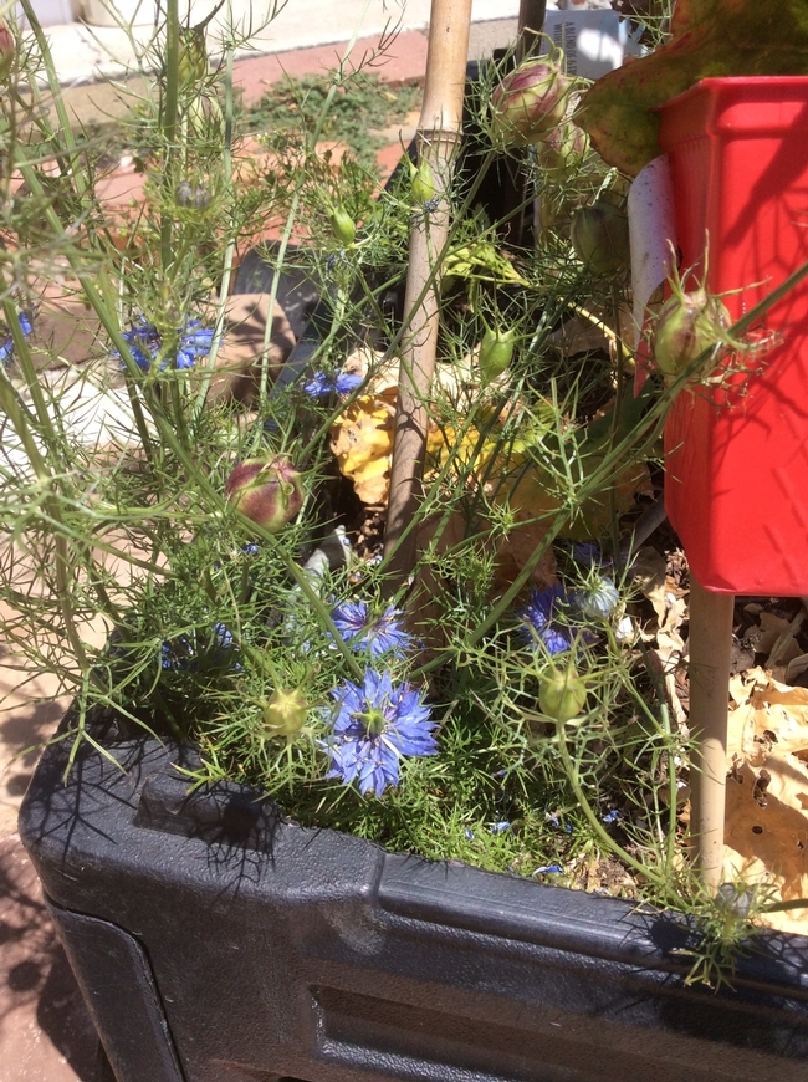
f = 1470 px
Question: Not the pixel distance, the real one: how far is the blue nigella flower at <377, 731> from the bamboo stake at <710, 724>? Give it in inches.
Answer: 4.8 inches

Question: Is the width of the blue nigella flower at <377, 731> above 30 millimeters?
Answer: yep

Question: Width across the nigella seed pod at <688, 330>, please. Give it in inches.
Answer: 1.0 inches

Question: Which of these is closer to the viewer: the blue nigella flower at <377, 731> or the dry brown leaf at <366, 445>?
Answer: the blue nigella flower

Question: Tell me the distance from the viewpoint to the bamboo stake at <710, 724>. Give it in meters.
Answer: 0.537 meters

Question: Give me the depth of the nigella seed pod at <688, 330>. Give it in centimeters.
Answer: 41.1 centimeters

